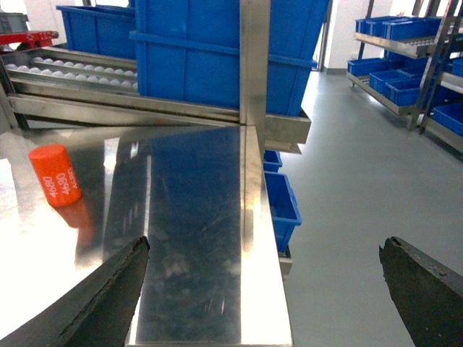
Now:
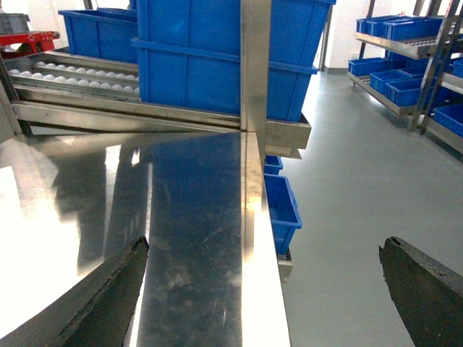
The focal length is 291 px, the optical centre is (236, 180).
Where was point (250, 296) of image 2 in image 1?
[250, 285]
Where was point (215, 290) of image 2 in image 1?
[213, 278]
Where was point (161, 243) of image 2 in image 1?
[159, 232]
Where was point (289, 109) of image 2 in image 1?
[289, 103]
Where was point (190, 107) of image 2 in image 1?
[189, 101]
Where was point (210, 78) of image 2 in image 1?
[209, 71]
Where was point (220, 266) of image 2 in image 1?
[218, 255]
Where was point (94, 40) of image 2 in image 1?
[92, 36]
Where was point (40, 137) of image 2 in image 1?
[37, 131]
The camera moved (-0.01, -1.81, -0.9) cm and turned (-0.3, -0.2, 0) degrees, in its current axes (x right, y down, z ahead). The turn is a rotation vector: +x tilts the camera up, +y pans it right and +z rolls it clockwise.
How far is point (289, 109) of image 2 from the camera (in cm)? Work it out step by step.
In image 1: (289, 103)
Lens distortion: small
Without the rotation = (289, 103) rotated by (0.3, 0.2, 0) degrees = (290, 101)
Disparity in y = 101 - 109 = -8 px, too small to triangulate
Depth ~ 80.5 cm
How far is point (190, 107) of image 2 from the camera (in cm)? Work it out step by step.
In image 1: (189, 101)
Lens distortion: small
Without the rotation = (189, 101) rotated by (0.3, 0.2, 0) degrees = (190, 99)
Disparity in y = 99 - 107 = -8 px, too small to triangulate
Depth ~ 81.5 cm
